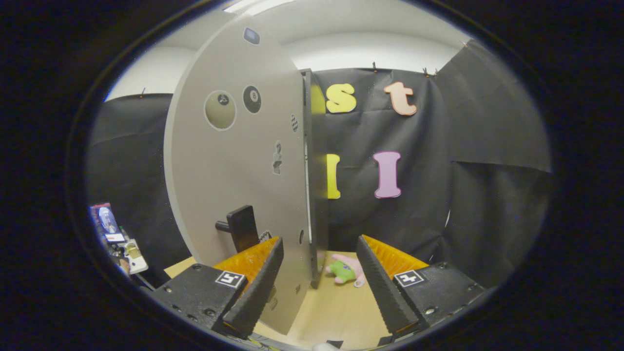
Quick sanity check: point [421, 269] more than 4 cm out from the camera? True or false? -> true
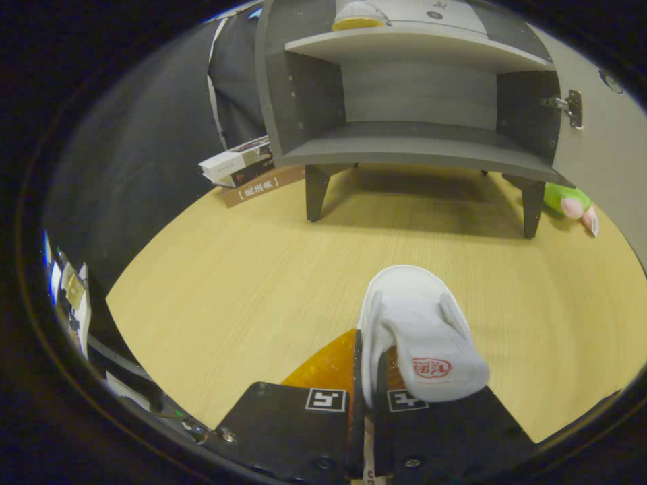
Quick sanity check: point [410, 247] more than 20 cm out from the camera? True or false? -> true
